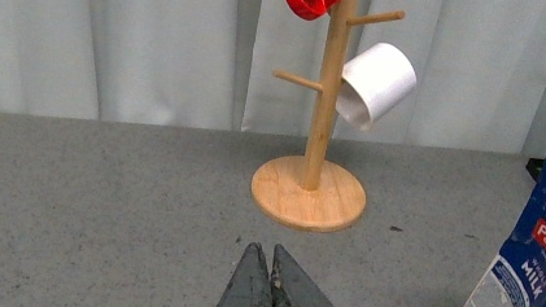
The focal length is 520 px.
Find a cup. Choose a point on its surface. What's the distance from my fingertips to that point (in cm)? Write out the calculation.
Where the fingertips would meet: pixel (263, 261), depth: about 10.2 cm
Cup: pixel (380, 75), depth: about 50.8 cm
Ahead = object depth - fingertip depth = 50.8 - 10.2 = 40.6 cm
Right of the fingertips: about 15.7 cm
Down from the fingertips: about -10.9 cm
Total distance = sqrt(ahead^2 + right^2 + down^2) = sqrt(40.6^2 + 15.7^2 + (-10.9)^2) = 44.9 cm
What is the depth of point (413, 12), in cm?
60.3
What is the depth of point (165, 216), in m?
0.550
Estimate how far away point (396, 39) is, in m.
0.622
